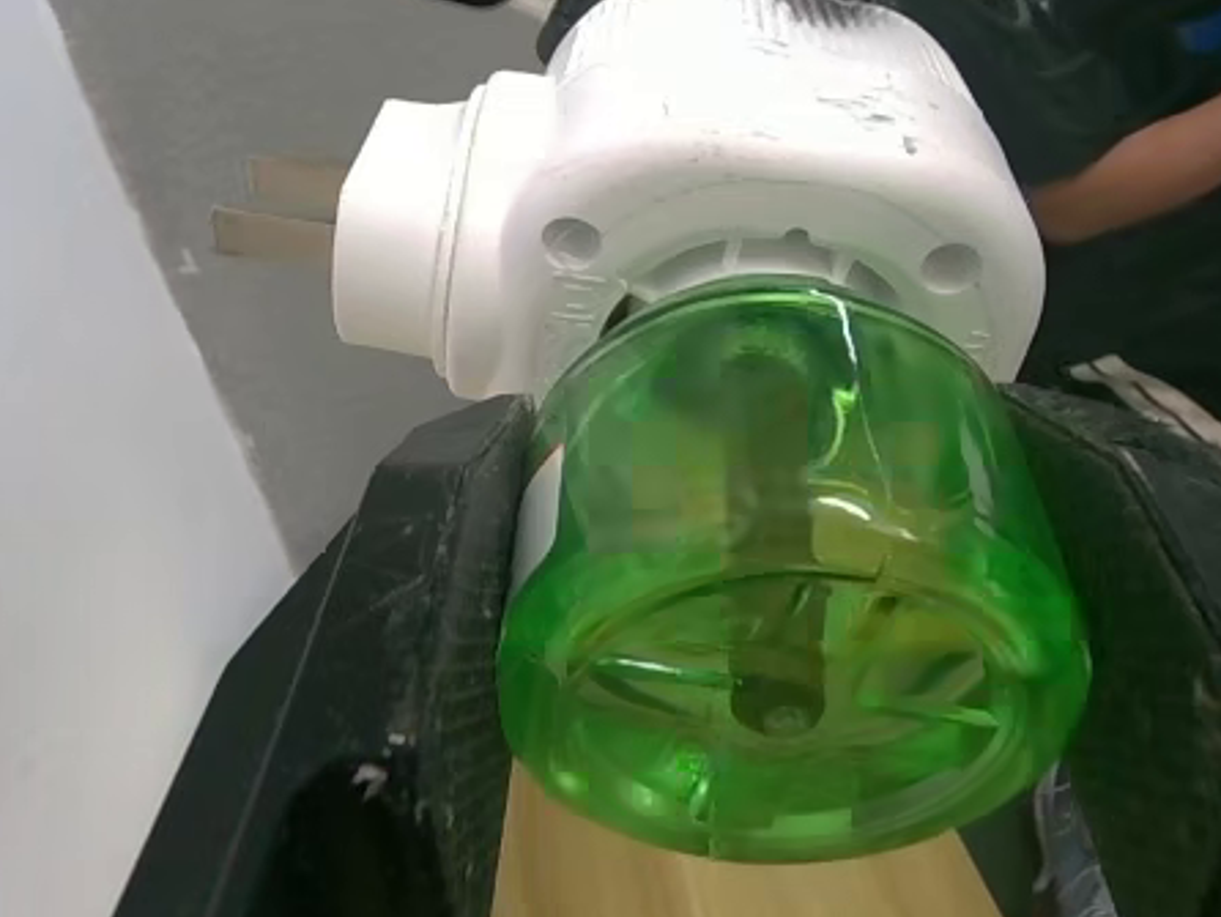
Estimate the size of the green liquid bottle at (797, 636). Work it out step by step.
Physical size ≈ 4.4 cm
Endpoints: (763, 859), (851, 297)
Apparent size = √((851 - 763)² + (859 - 297)²) = 569 px
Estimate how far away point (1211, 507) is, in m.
0.07
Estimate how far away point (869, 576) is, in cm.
7.0
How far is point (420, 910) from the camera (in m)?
0.06
